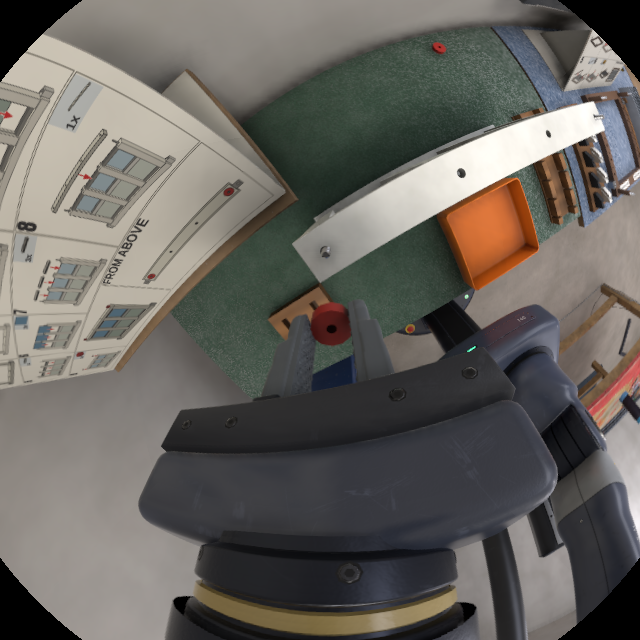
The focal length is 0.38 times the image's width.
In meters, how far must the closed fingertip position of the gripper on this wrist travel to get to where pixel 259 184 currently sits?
0.12

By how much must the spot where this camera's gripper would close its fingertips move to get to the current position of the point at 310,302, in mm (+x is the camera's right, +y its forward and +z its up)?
(-25, 293, 33)

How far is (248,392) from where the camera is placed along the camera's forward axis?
2.014 ft

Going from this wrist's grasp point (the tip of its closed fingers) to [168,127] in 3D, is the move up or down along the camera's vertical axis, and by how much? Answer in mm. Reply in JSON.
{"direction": "up", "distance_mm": 101}

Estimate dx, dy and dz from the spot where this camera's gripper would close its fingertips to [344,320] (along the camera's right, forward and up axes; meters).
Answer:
(0.008, -0.011, 0.000)

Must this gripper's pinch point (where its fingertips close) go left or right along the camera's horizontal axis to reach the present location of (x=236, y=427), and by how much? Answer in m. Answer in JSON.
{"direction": "left", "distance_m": 0.033}

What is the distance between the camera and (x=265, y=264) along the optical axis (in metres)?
0.45

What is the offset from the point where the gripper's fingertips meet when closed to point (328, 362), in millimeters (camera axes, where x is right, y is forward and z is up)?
(12, 390, -97)

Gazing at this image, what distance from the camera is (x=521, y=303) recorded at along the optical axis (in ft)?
4.08

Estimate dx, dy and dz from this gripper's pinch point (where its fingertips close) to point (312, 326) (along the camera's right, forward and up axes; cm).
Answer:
(-1.2, -0.8, -0.3)

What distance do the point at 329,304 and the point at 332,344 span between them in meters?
0.03

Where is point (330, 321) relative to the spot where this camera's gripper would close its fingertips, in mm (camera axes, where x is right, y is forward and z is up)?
(-1, -10, 0)

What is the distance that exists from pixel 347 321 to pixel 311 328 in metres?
0.02

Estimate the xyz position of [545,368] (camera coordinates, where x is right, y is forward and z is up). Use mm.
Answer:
(362, 259, -78)

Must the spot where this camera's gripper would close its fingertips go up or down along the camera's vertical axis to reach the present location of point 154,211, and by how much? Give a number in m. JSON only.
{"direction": "up", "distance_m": 0.075}

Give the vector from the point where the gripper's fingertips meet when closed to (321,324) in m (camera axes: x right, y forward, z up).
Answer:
(-0.006, -0.009, -0.002)

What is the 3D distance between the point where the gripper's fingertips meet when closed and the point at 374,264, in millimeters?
312

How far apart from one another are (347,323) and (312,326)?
0.071ft

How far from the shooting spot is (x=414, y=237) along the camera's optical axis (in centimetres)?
40.3

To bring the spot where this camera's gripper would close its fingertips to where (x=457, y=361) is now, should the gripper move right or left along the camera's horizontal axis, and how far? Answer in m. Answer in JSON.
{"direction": "right", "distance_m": 0.031}
